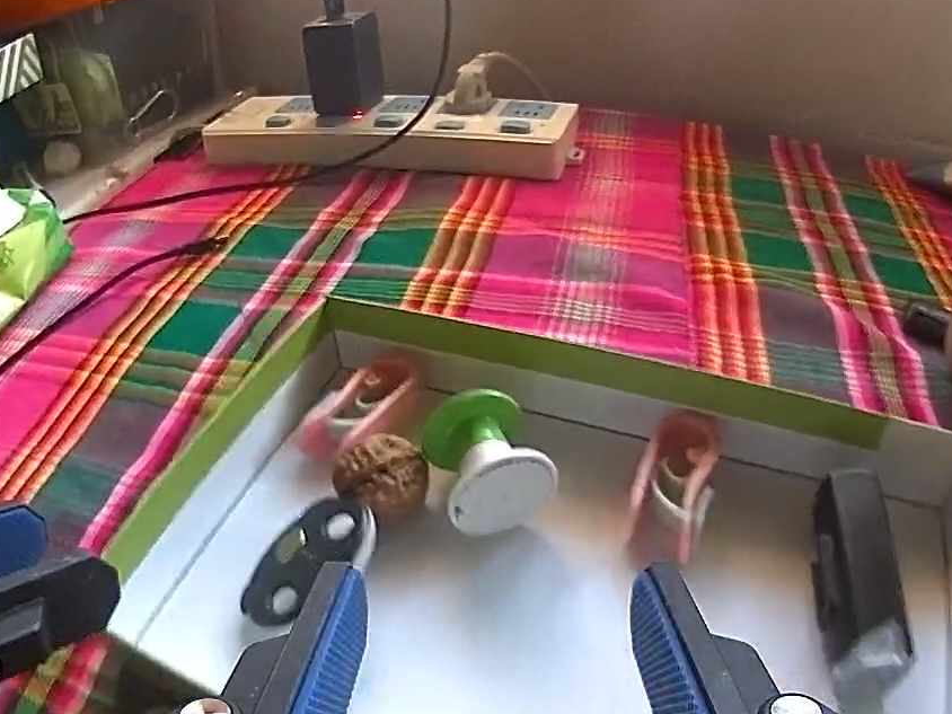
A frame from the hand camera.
Moving leftward in the image from the black rectangular block at (860, 587), is the gripper heading toward or away from the brown walnut at (382, 476)?
Answer:
Toward
A person stands opposite the camera, facing it. Is 'reach right from the black rectangular block at (860, 587)' the right advice for getting the green-and-white spool at (487, 457)?
Answer:
Yes
